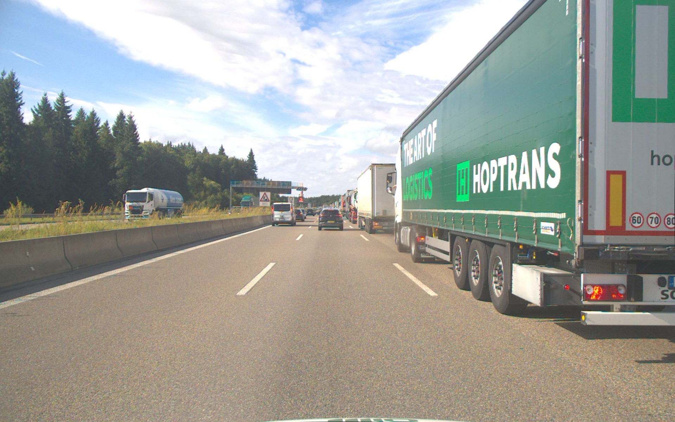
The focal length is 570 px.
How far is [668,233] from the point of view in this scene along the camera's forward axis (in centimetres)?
549

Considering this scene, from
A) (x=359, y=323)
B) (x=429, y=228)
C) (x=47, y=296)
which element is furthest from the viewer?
(x=429, y=228)

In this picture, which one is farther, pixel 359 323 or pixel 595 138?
pixel 359 323

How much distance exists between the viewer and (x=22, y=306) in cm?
917

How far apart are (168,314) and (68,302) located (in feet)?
7.49

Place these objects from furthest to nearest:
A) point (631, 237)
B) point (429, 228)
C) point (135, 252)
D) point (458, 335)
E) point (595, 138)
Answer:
point (135, 252) > point (429, 228) > point (458, 335) > point (595, 138) > point (631, 237)

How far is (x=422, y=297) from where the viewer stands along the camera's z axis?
32.7 ft

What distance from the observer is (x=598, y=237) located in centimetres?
523

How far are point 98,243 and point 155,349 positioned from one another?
10.9 m

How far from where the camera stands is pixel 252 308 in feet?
29.1

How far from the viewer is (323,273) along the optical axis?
13.6 metres

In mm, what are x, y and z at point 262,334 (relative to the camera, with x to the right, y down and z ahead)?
(-1001, 1502, 7076)

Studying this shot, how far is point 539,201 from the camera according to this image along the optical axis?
22.2 ft

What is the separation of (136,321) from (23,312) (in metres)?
2.12

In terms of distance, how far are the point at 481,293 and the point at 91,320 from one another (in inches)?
237

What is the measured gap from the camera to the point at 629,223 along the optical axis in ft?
18.0

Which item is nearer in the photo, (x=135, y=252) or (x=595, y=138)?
(x=595, y=138)

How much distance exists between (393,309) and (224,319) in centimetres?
260

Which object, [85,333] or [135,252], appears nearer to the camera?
[85,333]

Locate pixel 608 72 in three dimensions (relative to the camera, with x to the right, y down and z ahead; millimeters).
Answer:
(2591, -1252, 5541)

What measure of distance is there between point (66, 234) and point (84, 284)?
14.2 ft

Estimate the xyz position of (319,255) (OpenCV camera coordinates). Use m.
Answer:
(-0.78, 1.52, 18.87)

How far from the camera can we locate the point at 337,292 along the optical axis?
10.6 m
